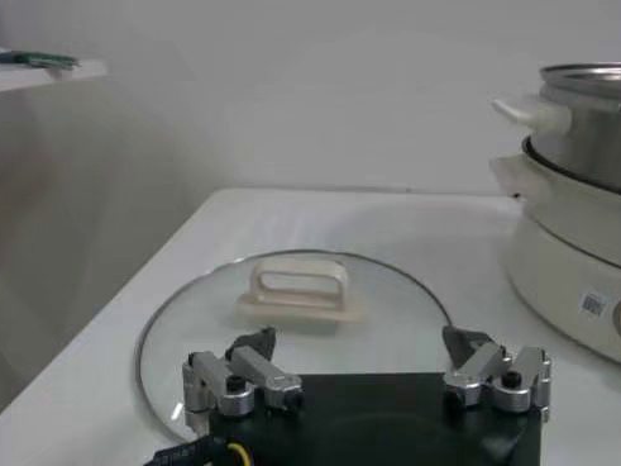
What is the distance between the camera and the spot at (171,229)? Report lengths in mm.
785

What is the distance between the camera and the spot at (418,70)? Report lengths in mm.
611

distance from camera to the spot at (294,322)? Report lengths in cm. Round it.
40

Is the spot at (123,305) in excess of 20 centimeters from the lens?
Yep

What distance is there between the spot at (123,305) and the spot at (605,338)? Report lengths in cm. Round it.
45

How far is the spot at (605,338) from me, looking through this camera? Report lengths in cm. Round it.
32

